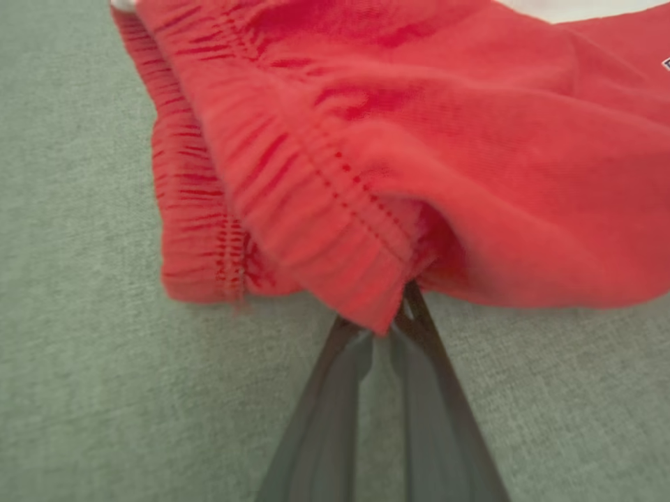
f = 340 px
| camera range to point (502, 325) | 9.1 cm |
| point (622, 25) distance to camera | 15.3 cm |
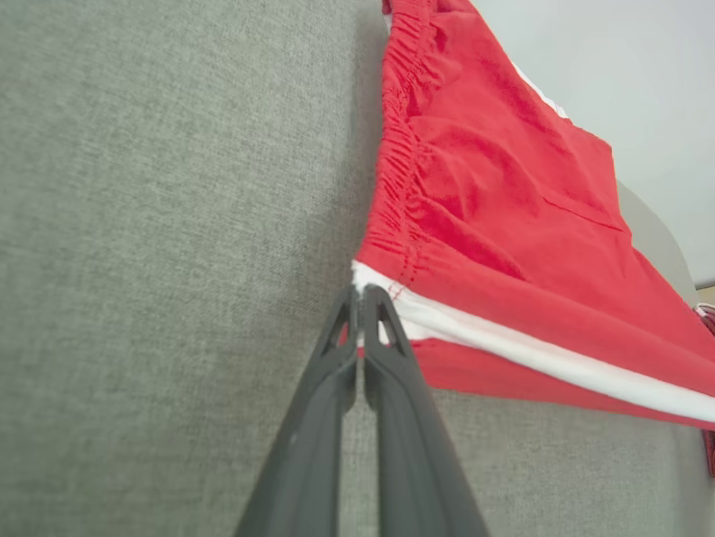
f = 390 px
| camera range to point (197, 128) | 11.2 cm |
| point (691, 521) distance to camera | 26.1 cm |
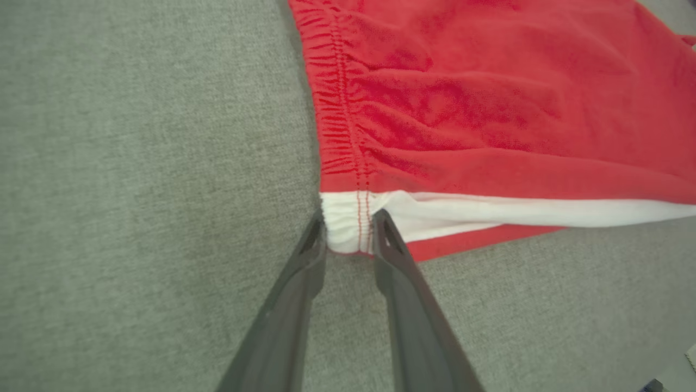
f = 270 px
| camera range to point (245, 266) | 9.1 cm |
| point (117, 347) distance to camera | 8.1 cm |
